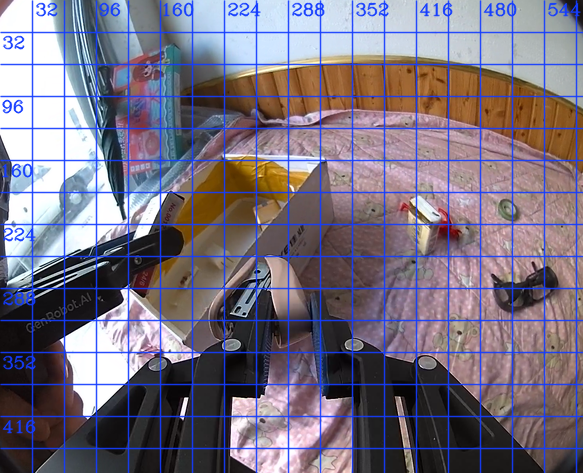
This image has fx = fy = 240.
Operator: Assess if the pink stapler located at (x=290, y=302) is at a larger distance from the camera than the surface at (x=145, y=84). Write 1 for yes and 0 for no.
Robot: 0
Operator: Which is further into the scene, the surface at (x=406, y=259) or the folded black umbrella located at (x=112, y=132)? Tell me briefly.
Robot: I'd go with the folded black umbrella located at (x=112, y=132).
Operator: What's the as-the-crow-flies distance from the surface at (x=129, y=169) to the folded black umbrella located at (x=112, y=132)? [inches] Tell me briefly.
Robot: Around 6.9 in, point to point.
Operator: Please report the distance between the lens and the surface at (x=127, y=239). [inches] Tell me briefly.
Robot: About 5.8 in.
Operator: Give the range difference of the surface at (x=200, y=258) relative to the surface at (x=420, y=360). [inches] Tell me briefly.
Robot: About 14.1 in.
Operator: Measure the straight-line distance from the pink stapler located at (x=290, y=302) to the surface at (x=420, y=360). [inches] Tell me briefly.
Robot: ~2.5 in
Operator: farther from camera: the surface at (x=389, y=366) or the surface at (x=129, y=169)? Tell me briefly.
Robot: The farther one is the surface at (x=129, y=169).
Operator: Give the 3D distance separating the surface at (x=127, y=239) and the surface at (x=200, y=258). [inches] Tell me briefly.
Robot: About 11.2 in.
